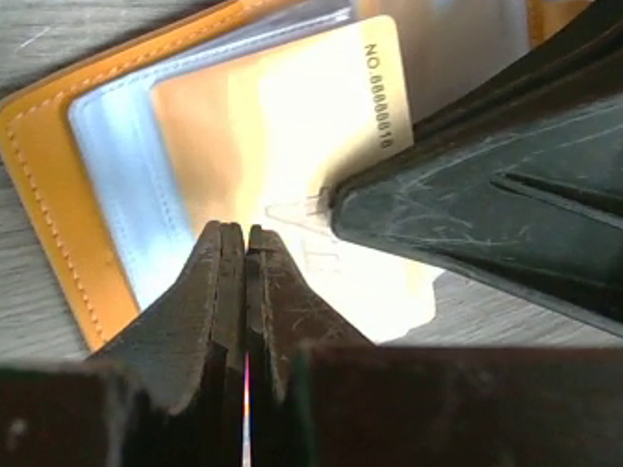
### Find the distance between the cream credit card at x=323, y=106 and the spot at x=473, y=269.
50 millimeters.

### the spot at x=197, y=227 further from lens than the spot at x=50, y=65
Yes.

### Please report the distance between the lens and the cream credit card at x=323, y=106.
159 millimeters.

### Report the depth value at the spot at x=605, y=291.
171 millimeters.

